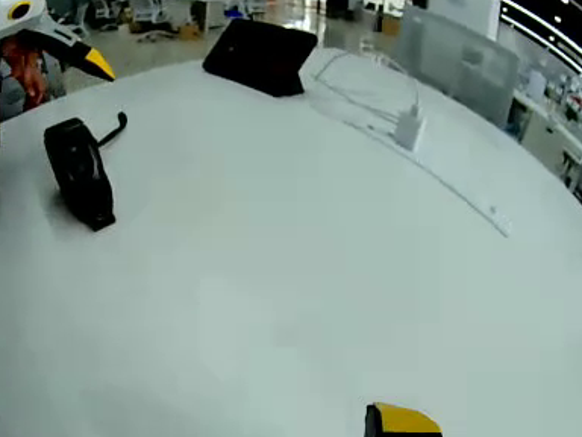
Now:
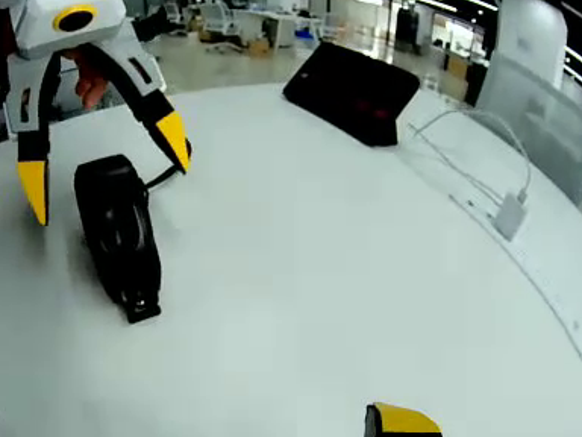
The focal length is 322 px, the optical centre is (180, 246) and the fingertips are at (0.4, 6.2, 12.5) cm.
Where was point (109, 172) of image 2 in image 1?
[67, 128]
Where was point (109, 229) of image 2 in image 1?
[74, 163]
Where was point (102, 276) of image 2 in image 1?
[70, 202]
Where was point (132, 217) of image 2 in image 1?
[89, 153]
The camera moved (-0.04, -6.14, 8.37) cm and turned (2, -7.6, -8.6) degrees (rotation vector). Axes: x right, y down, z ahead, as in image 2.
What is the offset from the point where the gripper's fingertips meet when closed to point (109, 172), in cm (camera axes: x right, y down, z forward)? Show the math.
Match in image 1: (67, 128)
Lens distortion: too large to triangulate
Depth by eye ≈ 20.6 cm
Right of the camera ≈ -4.7 cm
Down from the camera ≈ -4.9 cm
From the fingertips = (right, down, depth) - fingertips = (-4.7, -4.9, 20.6) - (0.4, 6.2, 12.5) = (-5.1, -11.1, 8.1) cm
Is that point where the fingertips would close? no
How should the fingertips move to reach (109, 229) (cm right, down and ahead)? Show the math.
Match in image 1: (74, 163)
Lens distortion: too large to triangulate
Depth by eye ≈ 20.7 cm
Right of the camera = (x - centre x) · depth / focal length = (109 - 180) · 20.7 / 322 = -4.6 cm
Down from the camera = (y - centre y) · depth / focal length = (229 - 246) · 20.7 / 322 = -1.1 cm
From the fingertips = (right, down, depth) - fingertips = (-4.6, -1.1, 20.7) - (0.4, 6.2, 12.5) = (-5.0, -7.3, 8.2) cm
Is that point where the fingertips would close? no
